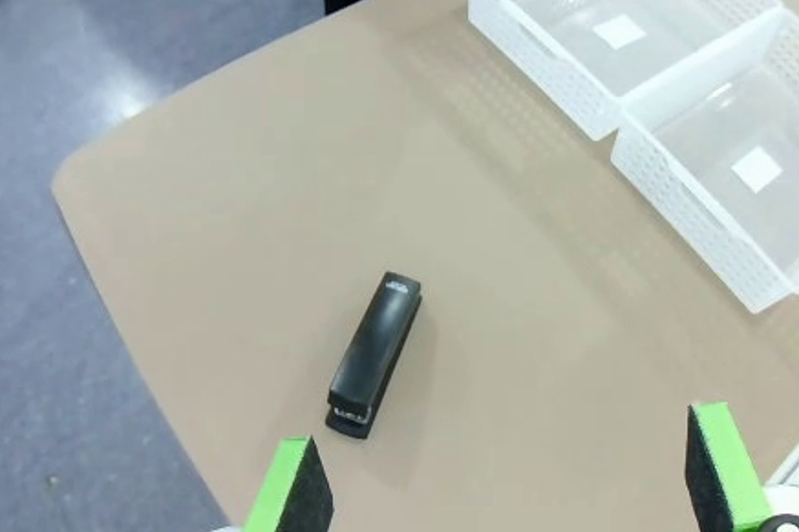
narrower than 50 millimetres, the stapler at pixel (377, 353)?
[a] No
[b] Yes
b
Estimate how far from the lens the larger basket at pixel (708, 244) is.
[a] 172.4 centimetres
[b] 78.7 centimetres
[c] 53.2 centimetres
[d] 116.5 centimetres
c
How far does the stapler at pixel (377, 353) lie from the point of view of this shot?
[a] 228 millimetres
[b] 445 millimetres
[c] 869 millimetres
b
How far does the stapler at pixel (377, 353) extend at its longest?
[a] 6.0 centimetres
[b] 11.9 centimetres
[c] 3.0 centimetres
b
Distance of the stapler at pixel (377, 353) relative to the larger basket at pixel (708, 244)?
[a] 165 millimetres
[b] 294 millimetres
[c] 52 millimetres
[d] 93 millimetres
b
